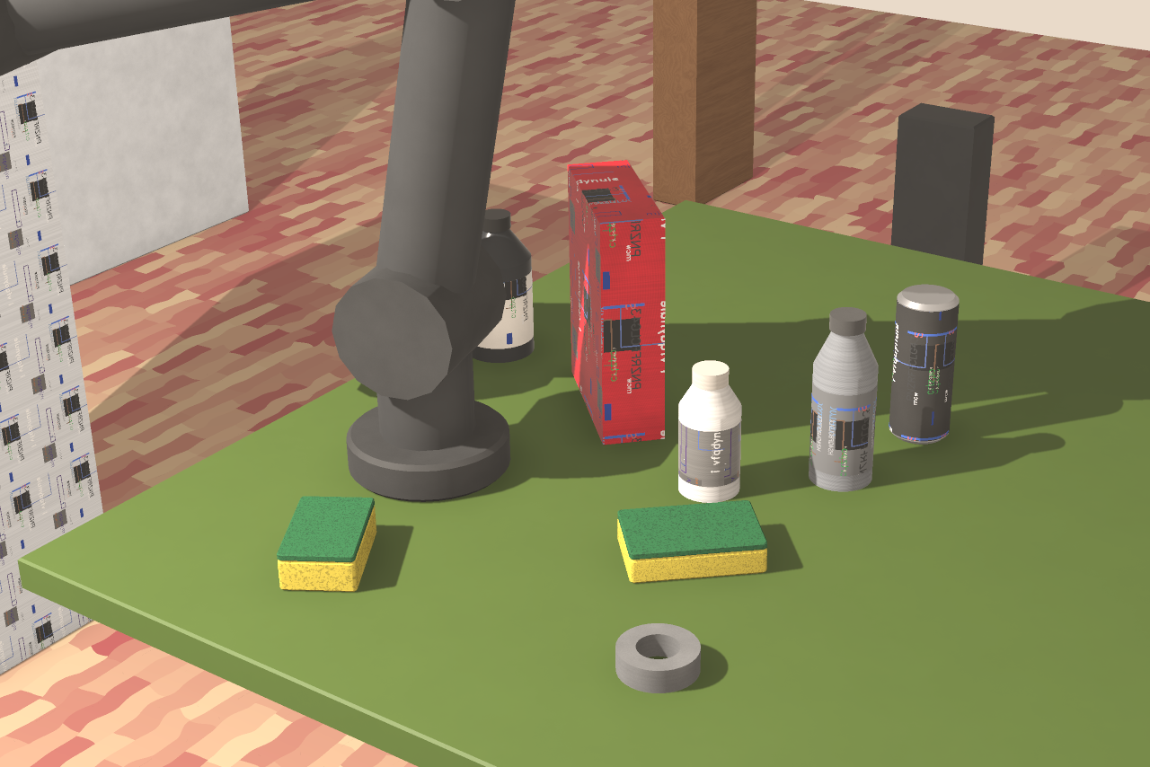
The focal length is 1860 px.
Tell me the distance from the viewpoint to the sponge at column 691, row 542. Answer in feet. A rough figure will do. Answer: 5 feet
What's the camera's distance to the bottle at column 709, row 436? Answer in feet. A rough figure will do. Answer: 5 feet
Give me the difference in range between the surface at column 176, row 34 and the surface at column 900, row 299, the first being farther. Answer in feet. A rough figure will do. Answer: 9 feet
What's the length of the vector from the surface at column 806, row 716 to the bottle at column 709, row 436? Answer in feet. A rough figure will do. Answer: 1 foot
